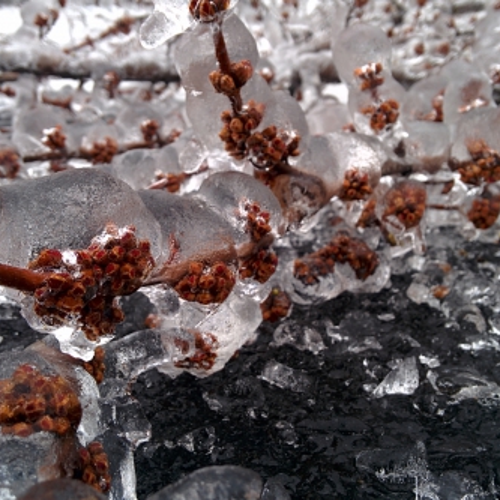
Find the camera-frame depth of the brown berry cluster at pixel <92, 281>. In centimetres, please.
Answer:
9.1
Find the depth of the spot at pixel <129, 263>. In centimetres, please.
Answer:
9.5
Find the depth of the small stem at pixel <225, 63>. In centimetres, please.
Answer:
11.0
